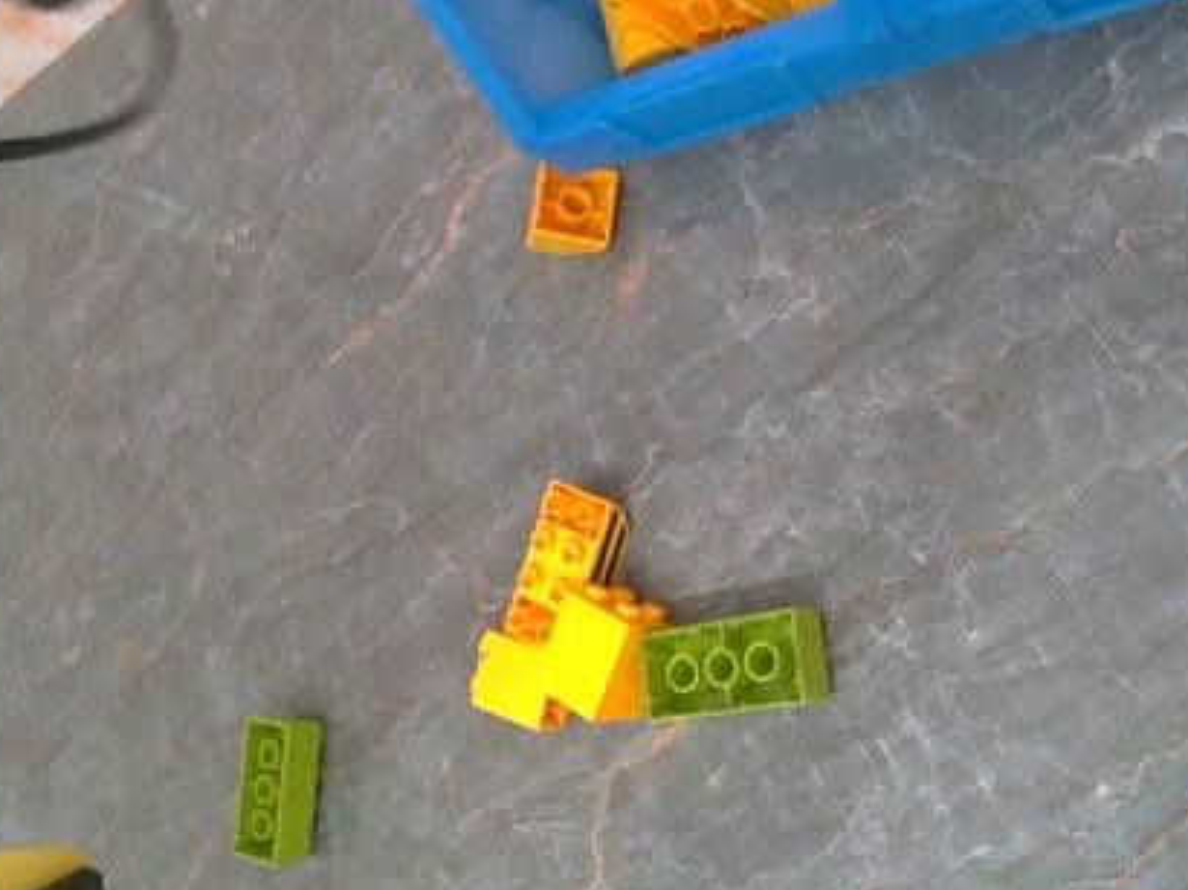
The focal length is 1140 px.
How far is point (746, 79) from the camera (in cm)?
38.7
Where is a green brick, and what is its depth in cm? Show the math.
Pixel: (763, 659)
Opposite edges: (729, 621), (741, 710)
Apparent size = sqrt((741 - 729)^2 + (710 - 621)^2) = 90 px
Actual size ≈ 3.1 cm
Distance from the camera = focal length * actual size / apparent size = 1140 * 3.1 / 90 = 39.3 cm
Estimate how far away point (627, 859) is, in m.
0.429
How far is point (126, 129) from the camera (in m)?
0.716
